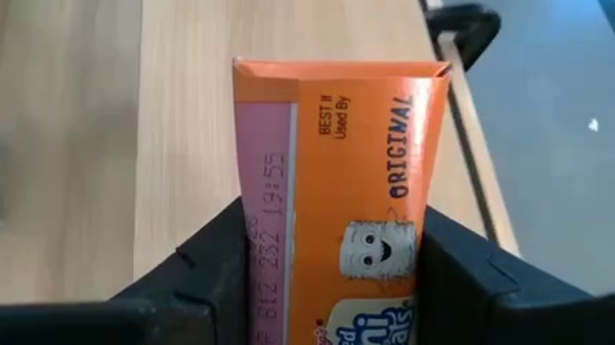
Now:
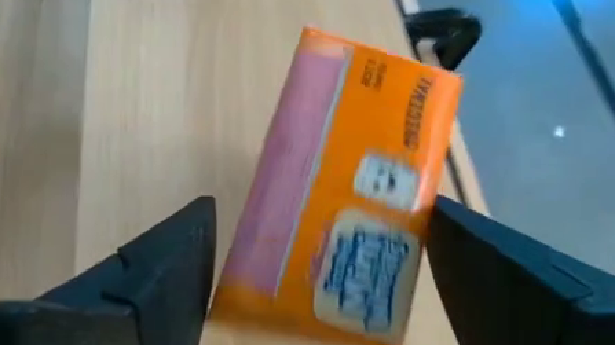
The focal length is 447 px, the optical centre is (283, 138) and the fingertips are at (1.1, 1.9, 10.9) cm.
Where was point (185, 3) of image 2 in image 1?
[224, 5]
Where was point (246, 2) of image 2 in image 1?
[279, 2]
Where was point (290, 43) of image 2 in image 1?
[317, 41]
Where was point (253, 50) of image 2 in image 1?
[285, 47]
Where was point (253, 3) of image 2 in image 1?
[285, 3]
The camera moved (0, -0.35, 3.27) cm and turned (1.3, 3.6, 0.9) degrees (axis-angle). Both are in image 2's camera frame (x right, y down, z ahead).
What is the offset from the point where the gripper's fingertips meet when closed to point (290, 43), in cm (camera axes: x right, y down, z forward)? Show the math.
In image 1: (317, 41)
Lens distortion: small
With the camera's turn undone = (317, 41) rotated by (-1.3, -3.6, -0.9) degrees = (287, 52)
Disparity in y = 52 − 43 = 9 px, too small to triangulate
Depth ≈ 27.2 cm
Right of the camera = (x − centre x) × depth ÷ focal length = (290 − 283) × 27.2 ÷ 447 = 0.4 cm
Down from the camera = (y − centre y) × depth ÷ focal length = (43 − 138) × 27.2 ÷ 447 = -5.8 cm
Offset = (right, down, depth) − fingertips = (0.4, -5.8, 27.2) − (1.1, 1.9, 10.9) = (-0.7, -7.7, 16.3) cm
If I closed now, would that point be between the fingertips? no
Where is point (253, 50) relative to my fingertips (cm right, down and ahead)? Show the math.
In image 1: (285, 47)
Lens distortion: small
With the camera's turn undone = (285, 47) rotated by (-1.3, -3.6, -0.9) degrees = (256, 58)
Disparity in y = 58 − 50 = 8 px, too small to triangulate
Depth ≈ 26.5 cm
Right of the camera = (x − centre x) × depth ÷ focal length = (253 − 283) × 26.5 ÷ 447 = -1.8 cm
Down from the camera = (y − centre y) × depth ÷ focal length = (50 − 138) × 26.5 ÷ 447 = -5.2 cm
Offset = (right, down, depth) − fingertips = (-1.8, -5.2, 26.5) − (1.1, 1.9, 10.9) = (-2.9, -7.1, 15.6) cm
If I closed now, would that point be between the fingertips? no
